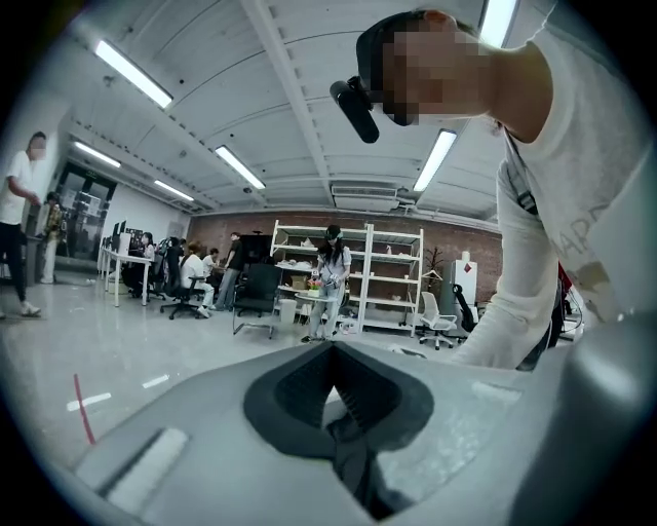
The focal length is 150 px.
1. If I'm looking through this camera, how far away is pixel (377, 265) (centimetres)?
~336.3 cm
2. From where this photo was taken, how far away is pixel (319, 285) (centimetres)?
~173.1 cm
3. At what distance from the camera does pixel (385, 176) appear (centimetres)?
~267.8 cm
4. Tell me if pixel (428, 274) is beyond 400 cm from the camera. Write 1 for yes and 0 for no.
0
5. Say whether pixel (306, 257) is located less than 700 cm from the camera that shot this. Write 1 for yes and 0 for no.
1
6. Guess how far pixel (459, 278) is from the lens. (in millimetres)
~2488 mm
